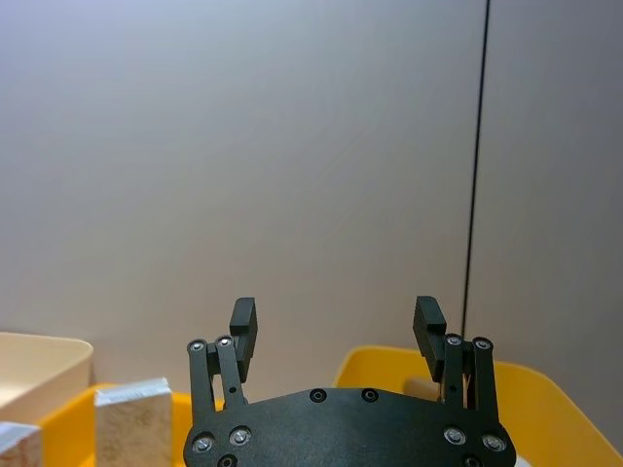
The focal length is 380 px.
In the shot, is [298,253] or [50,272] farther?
[50,272]

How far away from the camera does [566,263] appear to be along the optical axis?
1.330 ft

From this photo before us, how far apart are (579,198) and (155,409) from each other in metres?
0.465

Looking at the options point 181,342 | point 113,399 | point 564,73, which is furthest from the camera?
point 181,342

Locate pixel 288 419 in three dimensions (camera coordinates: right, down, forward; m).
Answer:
(-0.007, 0.055, 0.111)

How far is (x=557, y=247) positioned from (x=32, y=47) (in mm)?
671

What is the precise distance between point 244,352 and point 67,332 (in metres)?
0.479

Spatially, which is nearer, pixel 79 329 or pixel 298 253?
pixel 298 253

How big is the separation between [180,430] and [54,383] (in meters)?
0.152

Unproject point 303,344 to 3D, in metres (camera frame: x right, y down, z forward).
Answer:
(-0.012, 0.134, 0.459)

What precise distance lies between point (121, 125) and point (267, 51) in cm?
20.4

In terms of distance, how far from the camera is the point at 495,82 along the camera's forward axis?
40.4 cm

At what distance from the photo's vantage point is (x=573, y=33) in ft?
1.271

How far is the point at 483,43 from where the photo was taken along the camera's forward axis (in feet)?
1.323

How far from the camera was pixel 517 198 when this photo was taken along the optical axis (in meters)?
0.410

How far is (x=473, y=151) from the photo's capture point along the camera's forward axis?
0.414 m

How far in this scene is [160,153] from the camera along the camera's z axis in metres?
0.468

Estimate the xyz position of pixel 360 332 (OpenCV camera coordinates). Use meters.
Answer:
(0.055, 0.116, 0.447)

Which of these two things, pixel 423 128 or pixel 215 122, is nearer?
pixel 423 128

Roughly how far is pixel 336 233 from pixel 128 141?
0.282m

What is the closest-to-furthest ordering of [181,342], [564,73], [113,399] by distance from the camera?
[113,399] → [564,73] → [181,342]

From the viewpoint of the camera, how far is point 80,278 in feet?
1.641

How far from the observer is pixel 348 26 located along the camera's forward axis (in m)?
0.422
